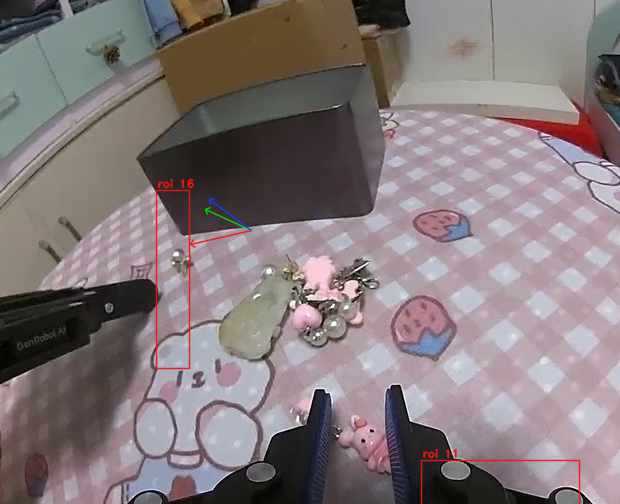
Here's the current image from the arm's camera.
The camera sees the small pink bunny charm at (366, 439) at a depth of 118 mm.
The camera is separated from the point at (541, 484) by 85 mm.
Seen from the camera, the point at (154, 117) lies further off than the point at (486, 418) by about 806 mm.
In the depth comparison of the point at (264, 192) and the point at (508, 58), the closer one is the point at (264, 192).
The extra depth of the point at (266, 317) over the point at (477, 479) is 108 mm.
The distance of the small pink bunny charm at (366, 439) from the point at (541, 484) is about 65 mm.
